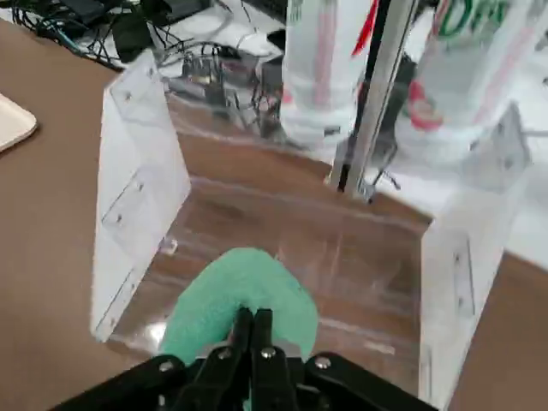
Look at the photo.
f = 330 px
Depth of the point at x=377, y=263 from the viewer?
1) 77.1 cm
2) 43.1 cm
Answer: 2
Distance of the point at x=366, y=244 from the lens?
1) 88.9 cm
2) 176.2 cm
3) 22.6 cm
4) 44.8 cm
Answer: 4
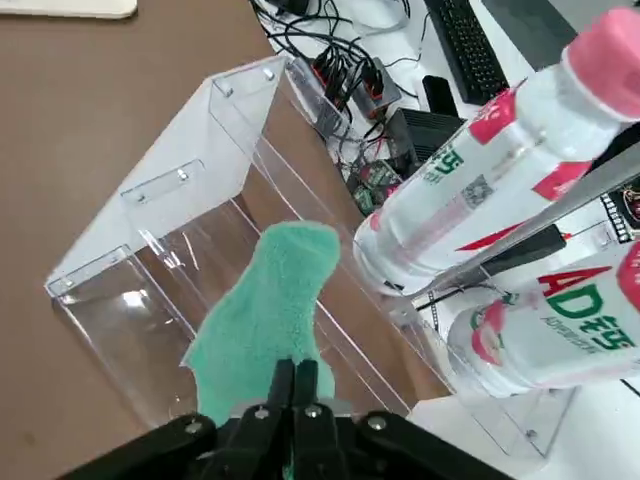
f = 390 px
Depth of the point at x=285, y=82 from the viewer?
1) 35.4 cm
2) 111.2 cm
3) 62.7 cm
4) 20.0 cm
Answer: 3
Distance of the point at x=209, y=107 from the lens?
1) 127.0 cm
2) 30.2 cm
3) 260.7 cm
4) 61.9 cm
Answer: 2
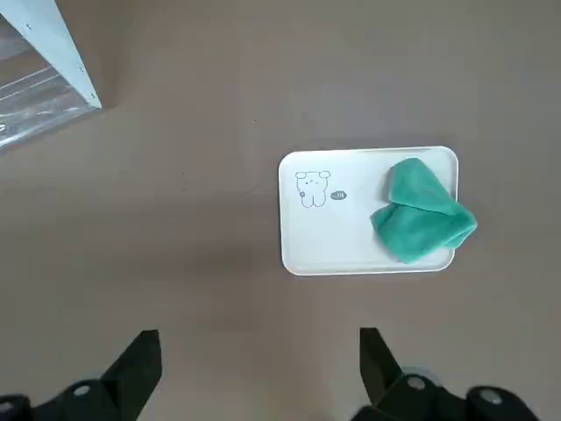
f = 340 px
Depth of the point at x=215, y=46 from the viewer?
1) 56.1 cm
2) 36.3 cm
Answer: 1
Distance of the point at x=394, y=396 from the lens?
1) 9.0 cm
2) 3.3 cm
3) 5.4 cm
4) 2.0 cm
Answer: 1
